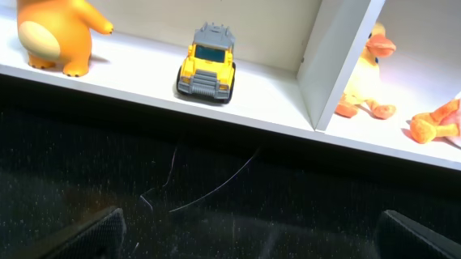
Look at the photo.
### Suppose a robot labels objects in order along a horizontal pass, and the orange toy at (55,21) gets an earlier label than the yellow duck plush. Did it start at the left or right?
left

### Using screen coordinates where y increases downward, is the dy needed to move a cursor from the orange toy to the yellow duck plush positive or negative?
positive

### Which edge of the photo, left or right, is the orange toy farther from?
right

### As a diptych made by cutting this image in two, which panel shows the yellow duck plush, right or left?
right

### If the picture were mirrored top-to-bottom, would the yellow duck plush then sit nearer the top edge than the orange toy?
yes

